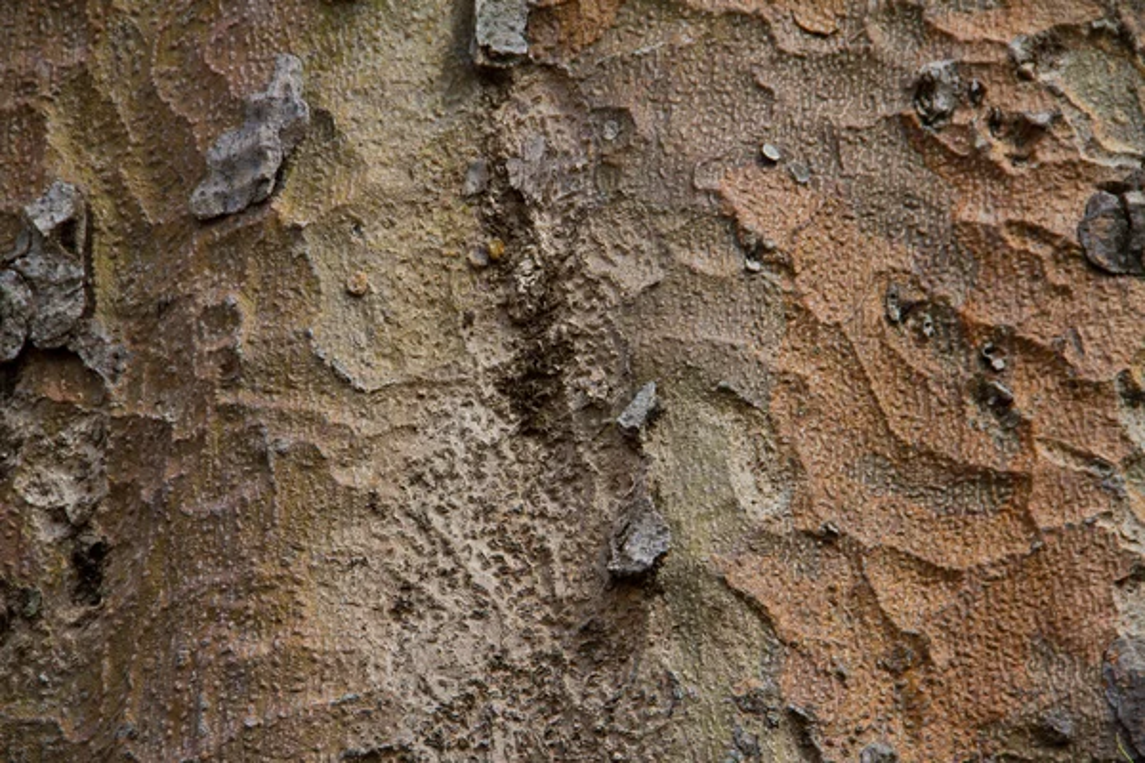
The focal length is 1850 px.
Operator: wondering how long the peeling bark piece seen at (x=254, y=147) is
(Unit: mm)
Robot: 44
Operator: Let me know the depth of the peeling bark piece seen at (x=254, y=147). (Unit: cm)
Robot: 44.7
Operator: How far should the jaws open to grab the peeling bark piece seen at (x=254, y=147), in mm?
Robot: 15
